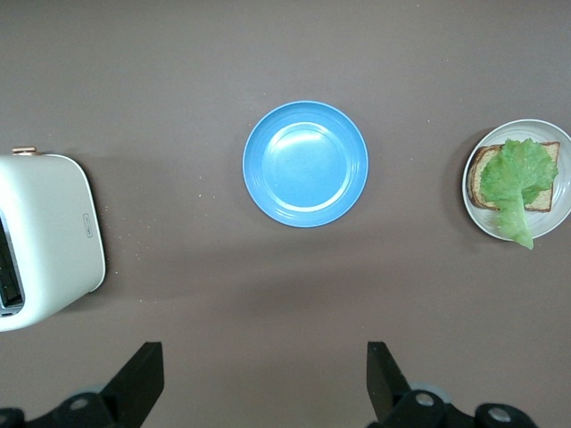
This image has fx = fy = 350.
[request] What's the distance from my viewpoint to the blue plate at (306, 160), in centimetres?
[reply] 56.3
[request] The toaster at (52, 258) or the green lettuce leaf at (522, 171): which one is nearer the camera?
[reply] toaster
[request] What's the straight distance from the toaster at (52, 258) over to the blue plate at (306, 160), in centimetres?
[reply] 38.6
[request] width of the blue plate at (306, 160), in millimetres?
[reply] 199
